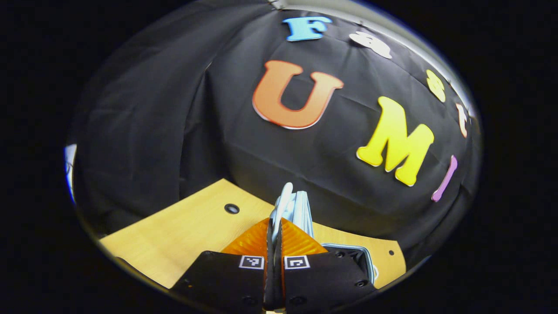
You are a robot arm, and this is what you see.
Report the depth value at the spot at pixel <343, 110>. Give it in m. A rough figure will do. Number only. 0.41
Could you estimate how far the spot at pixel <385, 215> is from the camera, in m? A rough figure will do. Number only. 0.41
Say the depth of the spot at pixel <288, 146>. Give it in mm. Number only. 473
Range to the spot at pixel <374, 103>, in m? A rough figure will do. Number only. 0.37
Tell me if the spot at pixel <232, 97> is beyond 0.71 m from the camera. No.
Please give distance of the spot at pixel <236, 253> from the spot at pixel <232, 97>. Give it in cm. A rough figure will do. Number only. 55
